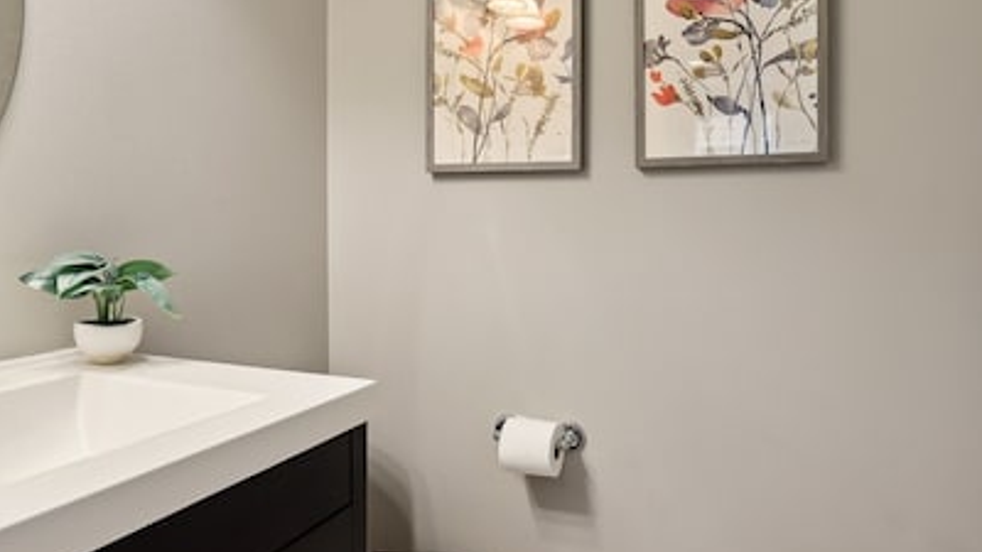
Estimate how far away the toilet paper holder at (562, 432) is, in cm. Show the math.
Endpoints: (493, 426), (586, 439)
Real span: about 22.1 cm
Apparent span = sqrt((586 - 493)^2 + (439 - 426)^2) = 94 px
Focal length: about 760 px
Distance from the camera = focal length * real span / apparent span = 760 * 22.1 / 94 = 178.7 cm
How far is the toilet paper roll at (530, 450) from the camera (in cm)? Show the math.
Endpoints: (496, 450), (564, 450)
Real span: about 15.6 cm
Apparent span = 564 - 496 = 68 px
Distance from the camera = focal length * real span / apparent span = 760 * 15.6 / 68 = 174.4 cm
